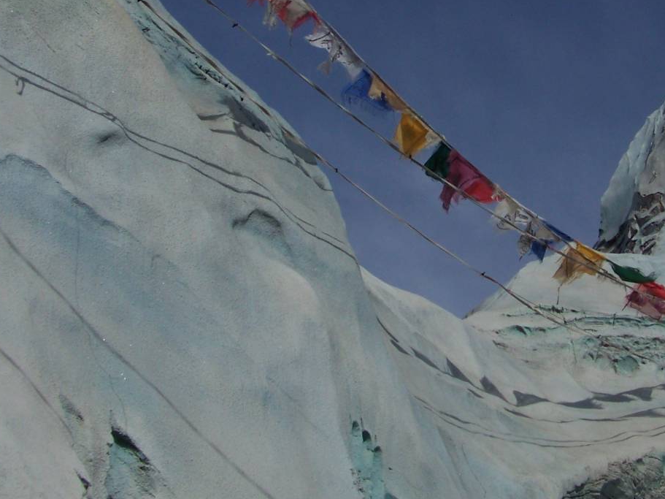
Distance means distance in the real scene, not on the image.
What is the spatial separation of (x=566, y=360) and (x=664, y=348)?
83cm

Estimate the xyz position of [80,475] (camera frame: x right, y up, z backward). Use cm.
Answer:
(-85, -77, -439)

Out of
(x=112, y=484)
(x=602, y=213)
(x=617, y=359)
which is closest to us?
(x=112, y=484)

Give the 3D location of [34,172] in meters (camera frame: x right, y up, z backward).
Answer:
(-1.16, 0.30, -4.99)

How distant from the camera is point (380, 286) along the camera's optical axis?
25.6 ft

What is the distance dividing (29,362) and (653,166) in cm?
1023

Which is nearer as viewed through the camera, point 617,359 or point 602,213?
point 617,359

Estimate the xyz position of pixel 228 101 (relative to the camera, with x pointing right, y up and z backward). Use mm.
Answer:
(-515, 738, -6242)

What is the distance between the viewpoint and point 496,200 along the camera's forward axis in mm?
7710

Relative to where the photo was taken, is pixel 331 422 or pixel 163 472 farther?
pixel 331 422

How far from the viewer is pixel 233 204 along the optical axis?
5.74m

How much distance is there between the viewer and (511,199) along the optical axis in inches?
306

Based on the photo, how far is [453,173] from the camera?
7.49 meters

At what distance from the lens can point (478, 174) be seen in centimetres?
758

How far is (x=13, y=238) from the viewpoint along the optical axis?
4.78m

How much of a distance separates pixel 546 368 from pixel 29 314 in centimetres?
498

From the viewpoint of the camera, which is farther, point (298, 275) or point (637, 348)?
point (637, 348)

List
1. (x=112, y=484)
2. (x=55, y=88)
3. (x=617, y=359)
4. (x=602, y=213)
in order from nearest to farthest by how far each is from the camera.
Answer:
(x=112, y=484), (x=55, y=88), (x=617, y=359), (x=602, y=213)

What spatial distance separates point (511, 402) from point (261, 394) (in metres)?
2.95

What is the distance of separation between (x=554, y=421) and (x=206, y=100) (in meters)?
3.18

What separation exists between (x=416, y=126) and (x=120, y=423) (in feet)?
10.3

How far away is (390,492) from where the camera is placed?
5.68 m

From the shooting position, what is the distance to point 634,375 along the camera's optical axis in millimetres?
8917
